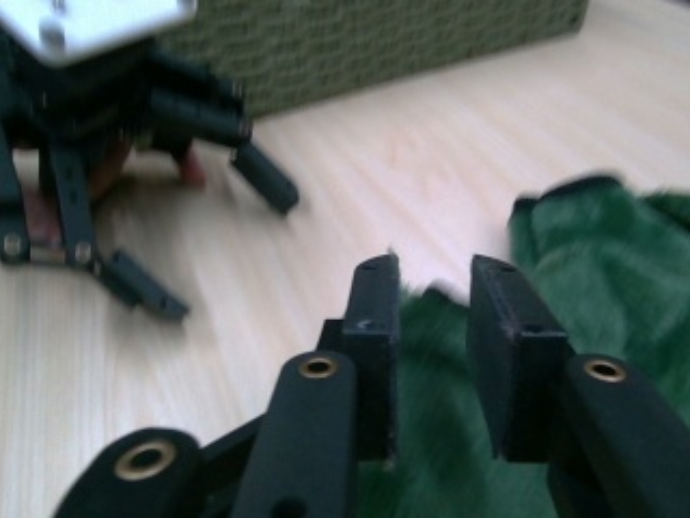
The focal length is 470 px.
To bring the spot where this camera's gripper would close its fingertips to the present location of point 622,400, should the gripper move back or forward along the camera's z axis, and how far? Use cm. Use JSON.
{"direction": "back", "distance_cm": 5.3}

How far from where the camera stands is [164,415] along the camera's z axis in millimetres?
197

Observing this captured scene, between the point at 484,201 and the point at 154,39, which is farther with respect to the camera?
the point at 484,201

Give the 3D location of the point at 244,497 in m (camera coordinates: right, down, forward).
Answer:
(-0.010, 0.024, 0.047)

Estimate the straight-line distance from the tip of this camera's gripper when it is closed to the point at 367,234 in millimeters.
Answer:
144

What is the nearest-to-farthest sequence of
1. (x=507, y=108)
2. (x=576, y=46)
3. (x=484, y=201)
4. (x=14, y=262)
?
(x=14, y=262), (x=484, y=201), (x=507, y=108), (x=576, y=46)

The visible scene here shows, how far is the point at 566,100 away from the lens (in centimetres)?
32.3

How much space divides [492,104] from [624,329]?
0.219 metres

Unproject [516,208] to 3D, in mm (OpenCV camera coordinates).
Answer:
(82, -24, 218)

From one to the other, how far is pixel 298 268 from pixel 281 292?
1.6 centimetres

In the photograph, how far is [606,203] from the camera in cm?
19.0

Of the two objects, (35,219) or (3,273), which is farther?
(3,273)

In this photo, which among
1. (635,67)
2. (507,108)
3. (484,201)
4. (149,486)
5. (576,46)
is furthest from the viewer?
(576,46)

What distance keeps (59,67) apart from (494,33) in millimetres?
307

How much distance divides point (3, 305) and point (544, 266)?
0.260m

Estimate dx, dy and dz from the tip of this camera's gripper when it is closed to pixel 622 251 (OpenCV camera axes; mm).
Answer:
(89, -9, 63)

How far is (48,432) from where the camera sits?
199 millimetres

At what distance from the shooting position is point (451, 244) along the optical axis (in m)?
0.242

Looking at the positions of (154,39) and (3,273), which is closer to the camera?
(154,39)

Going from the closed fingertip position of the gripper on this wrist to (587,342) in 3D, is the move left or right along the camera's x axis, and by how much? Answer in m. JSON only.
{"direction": "right", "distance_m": 0.065}

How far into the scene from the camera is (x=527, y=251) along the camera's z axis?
0.201m

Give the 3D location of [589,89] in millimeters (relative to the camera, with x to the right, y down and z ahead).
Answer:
(182, -126, 331)

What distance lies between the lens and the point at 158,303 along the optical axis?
0.204 m

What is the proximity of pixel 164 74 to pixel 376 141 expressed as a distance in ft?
0.433

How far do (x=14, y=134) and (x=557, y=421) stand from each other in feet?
0.753

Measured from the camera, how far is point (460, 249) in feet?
0.784

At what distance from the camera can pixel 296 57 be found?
317 mm
